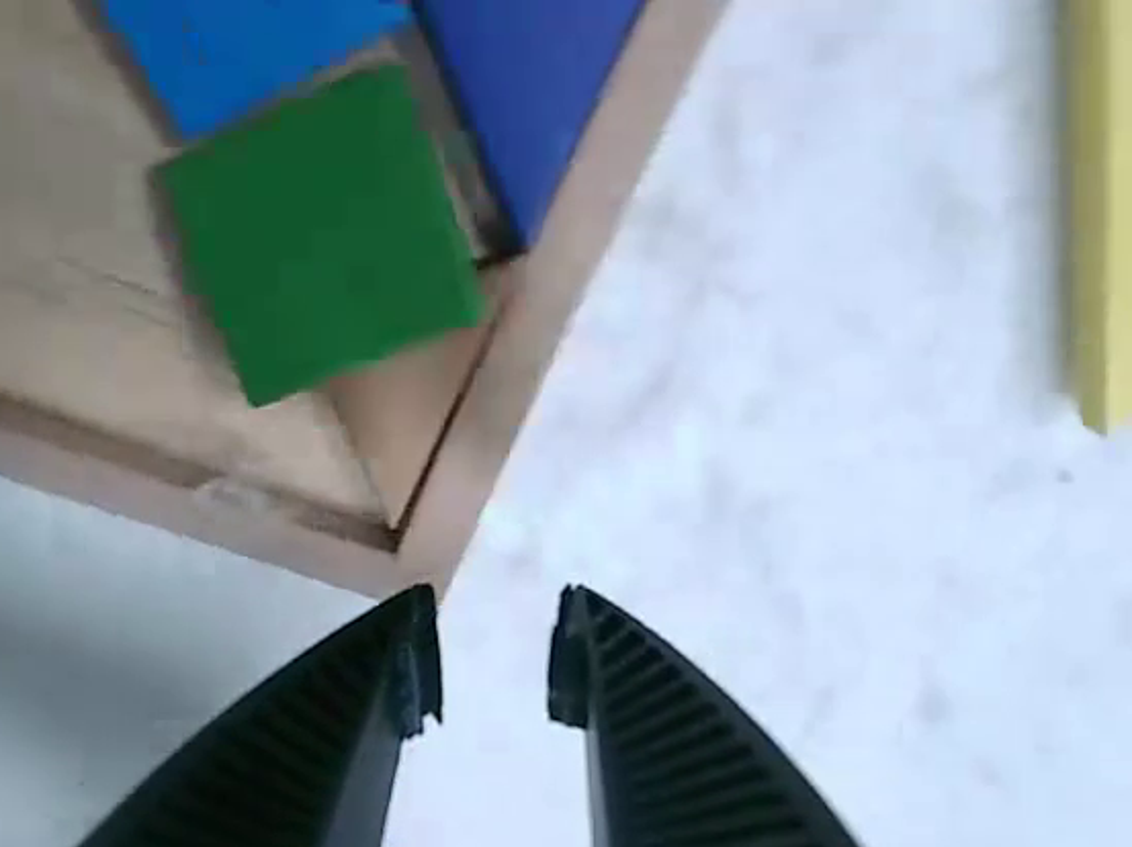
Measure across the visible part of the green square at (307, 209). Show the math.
True span ≈ 3.4 cm
Edge pixels: (270, 113), (365, 361)
Span in pixels = sqrt((365 - 270)^2 + (361 - 113)^2) = 266 px
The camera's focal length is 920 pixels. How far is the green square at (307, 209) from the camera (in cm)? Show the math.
Distance from the camera = focal length * true span / span in pixels = 920 * 3.4 / 266 = 11.8 cm
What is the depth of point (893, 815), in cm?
18.6
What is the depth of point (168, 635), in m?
0.17
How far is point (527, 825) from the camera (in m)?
0.19
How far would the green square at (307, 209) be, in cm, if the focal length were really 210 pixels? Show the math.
Distance from the camera = focal length * true span / span in pixels = 210 * 3.4 / 266 = 2.7 cm
